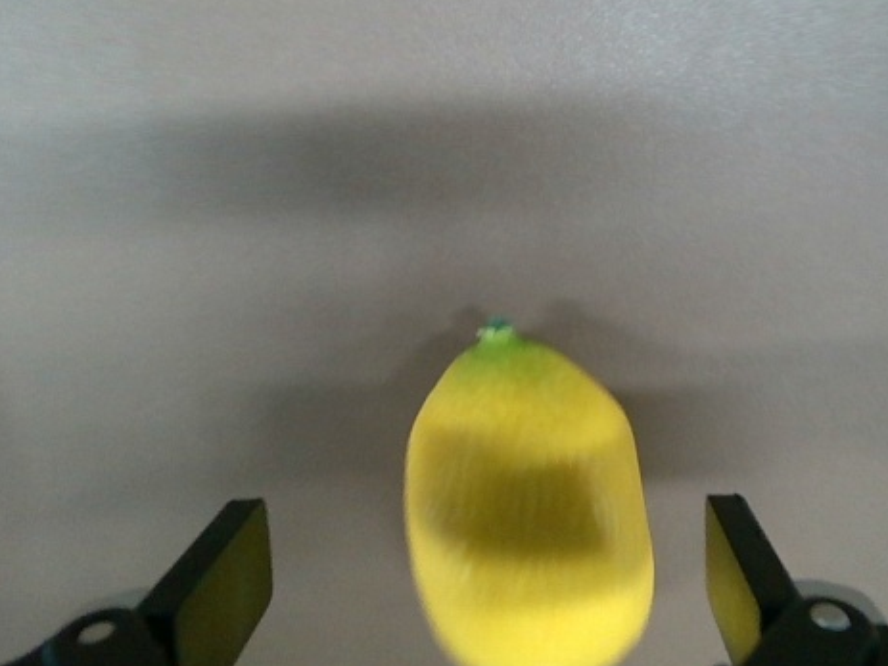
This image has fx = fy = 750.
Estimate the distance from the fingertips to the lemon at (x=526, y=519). Around 0.9 cm.
